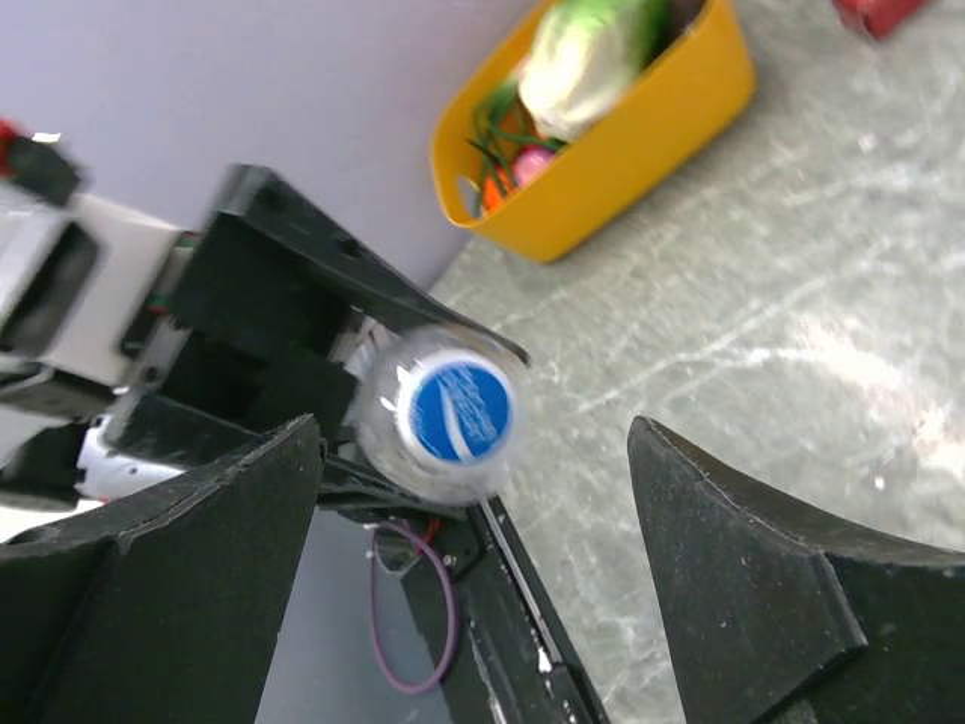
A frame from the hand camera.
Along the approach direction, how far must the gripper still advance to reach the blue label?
0.3 in
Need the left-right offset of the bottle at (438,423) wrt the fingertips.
Left: 0.4 in
